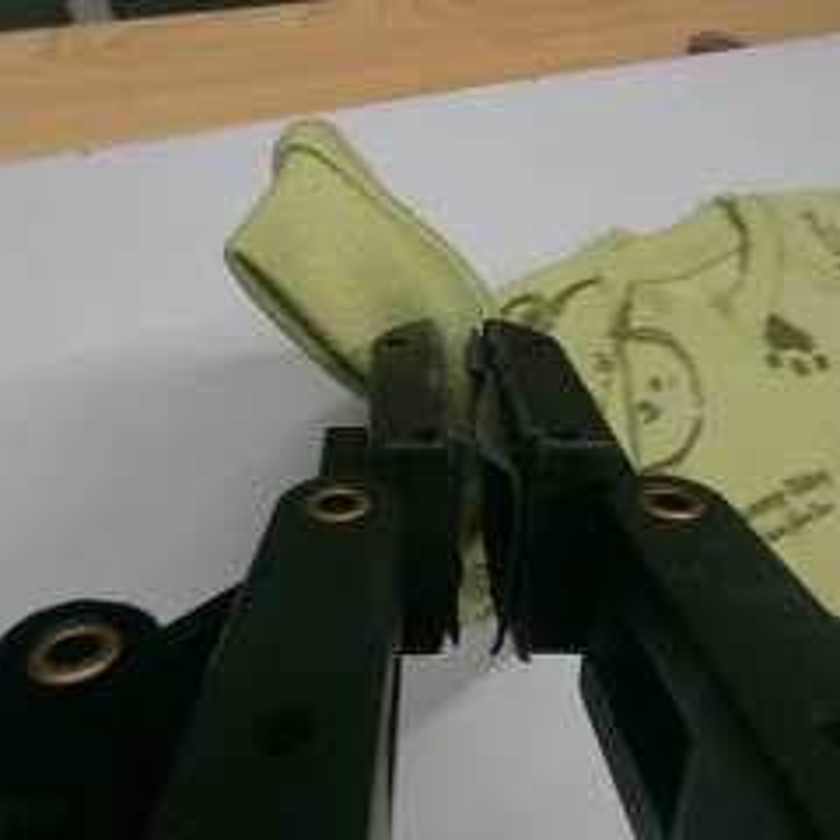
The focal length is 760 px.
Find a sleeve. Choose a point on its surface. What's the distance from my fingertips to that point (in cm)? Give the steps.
Where the fingertips would meet: at (473, 433), depth ≈ 11.2 cm
Sleeve: at (365, 278), depth ≈ 13.7 cm
Ahead = object depth - fingertip depth = 13.7 - 11.2 = 2.5 cm
Right of the fingertips ≈ -1.7 cm
Down from the fingertips ≈ -2.7 cm
Straight-line distance = sqrt(ahead^2 + right^2 + down^2) = sqrt(2.5^2 + (-1.7)^2 + (-2.7)^2) = 4.1 cm
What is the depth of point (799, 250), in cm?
31.6
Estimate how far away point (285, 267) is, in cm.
13.3
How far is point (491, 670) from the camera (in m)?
0.21
